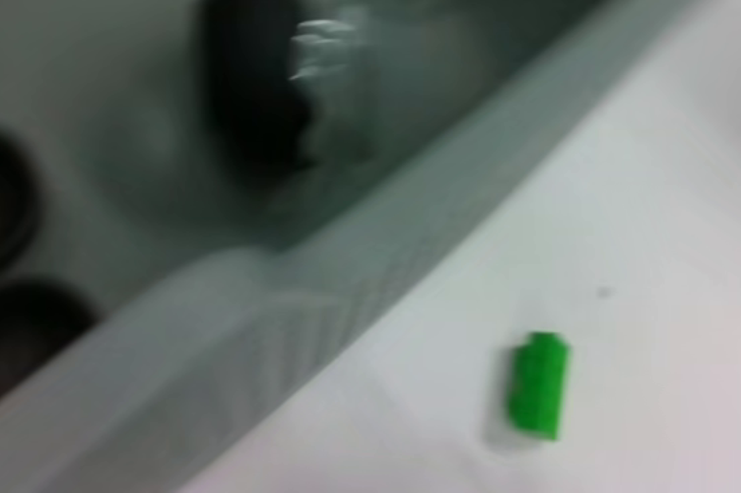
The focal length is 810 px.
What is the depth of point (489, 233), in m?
0.298
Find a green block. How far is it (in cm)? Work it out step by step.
Location: (535, 399)
Endpoints: (531, 435), (544, 333)
Apparent size = sqrt((544 - 531)^2 + (435 - 333)^2) = 103 px
Physical size: about 3.3 cm
Depth = focal length * physical size / apparent size = 810 * 3.3 / 103 = 26.0 cm
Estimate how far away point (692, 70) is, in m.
0.329
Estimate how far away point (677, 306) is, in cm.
29.1
